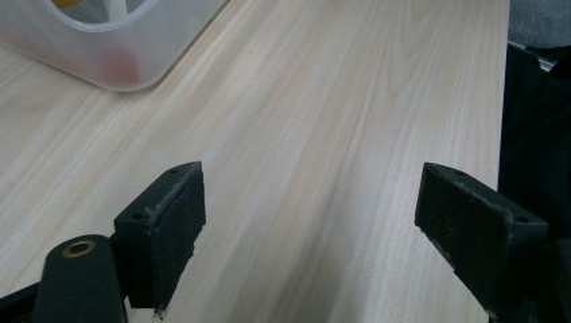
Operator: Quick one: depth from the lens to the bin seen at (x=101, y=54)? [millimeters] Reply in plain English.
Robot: In camera coordinates, the bin seen at (x=101, y=54) has a depth of 125 millimetres.
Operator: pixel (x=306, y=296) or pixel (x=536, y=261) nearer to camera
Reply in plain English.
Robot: Looking at pixel (x=306, y=296) and pixel (x=536, y=261), what sits nearer the lens is pixel (x=536, y=261).
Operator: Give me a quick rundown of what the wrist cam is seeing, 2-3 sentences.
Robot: Two black gripper fingers are open over a light wood-grain surface, with nothing between them. Part of a translucent plastic container with some items inside shows at the top left. Something dark, possibly fabric, is along the right edge.
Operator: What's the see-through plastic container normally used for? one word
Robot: Storage
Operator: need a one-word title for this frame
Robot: Gripper
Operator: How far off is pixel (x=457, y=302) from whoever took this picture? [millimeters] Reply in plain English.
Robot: In camera coordinates, pixel (x=457, y=302) has a depth of 131 millimetres.
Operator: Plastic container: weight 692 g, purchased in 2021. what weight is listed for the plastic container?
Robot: 692 g
